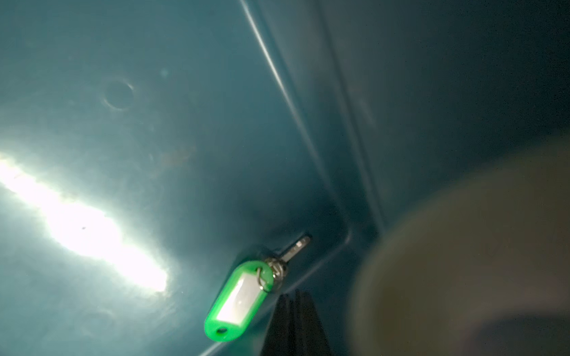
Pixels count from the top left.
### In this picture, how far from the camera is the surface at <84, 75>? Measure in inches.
I'd say 3.2 in.

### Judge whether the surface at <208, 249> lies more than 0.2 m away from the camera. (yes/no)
no

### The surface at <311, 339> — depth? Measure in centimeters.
Roughly 6.8 cm.

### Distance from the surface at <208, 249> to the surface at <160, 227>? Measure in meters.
Somewhere around 0.026 m.

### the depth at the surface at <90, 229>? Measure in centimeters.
Somewhere near 9.5 cm.

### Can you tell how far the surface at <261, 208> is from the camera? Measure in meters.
0.124 m.

